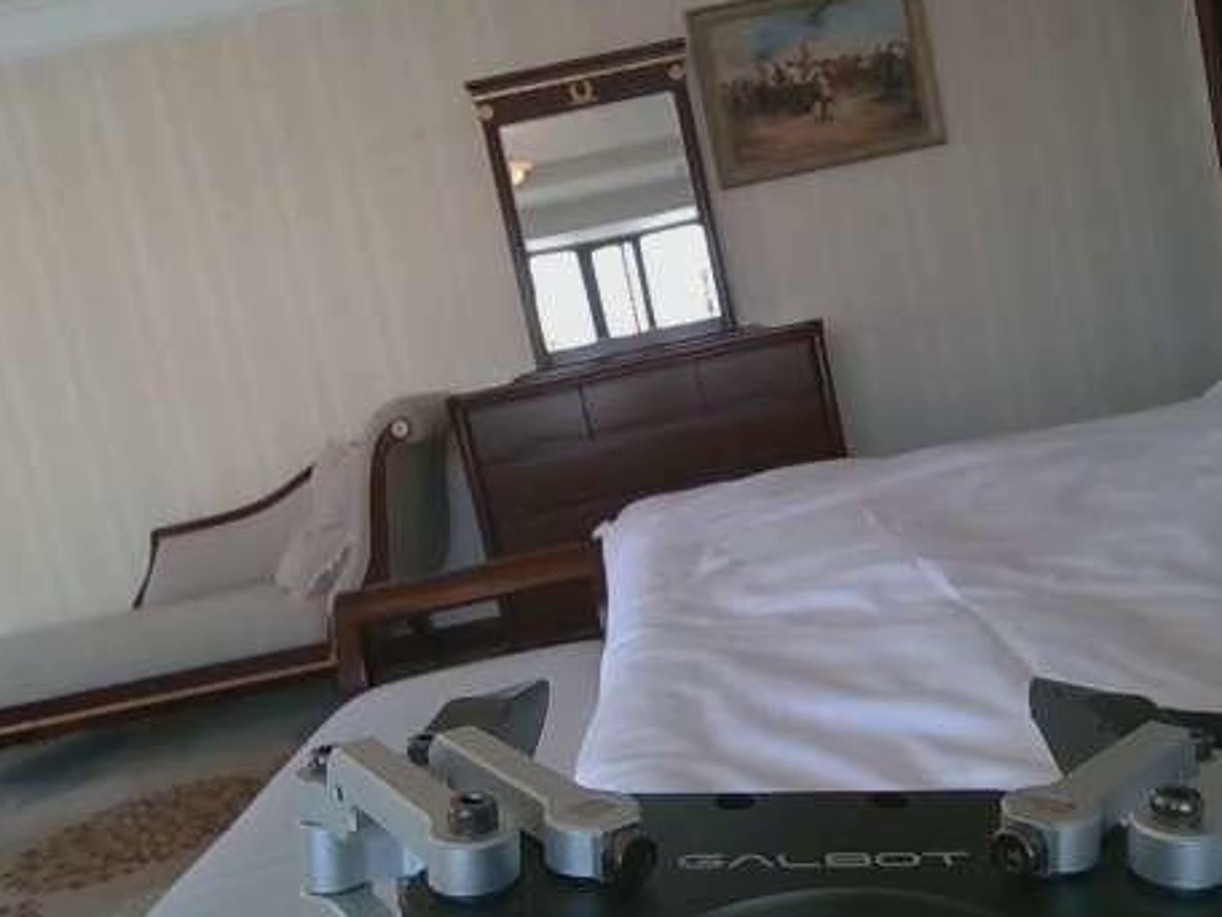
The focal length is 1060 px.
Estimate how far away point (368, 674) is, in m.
1.704
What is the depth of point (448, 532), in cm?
349.1
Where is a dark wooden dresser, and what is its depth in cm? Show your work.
Position in the image: (577, 443)
Edges: (469, 479), (831, 388)
Span in pixels = sqrt((831 - 469)^2 + (479 - 388)^2) = 373 px
Actual span ≈ 112.8 cm
Depth = focal length * actual span / span in pixels = 1060 * 112.8 / 373 = 320.6 cm
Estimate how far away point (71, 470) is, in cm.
358.5
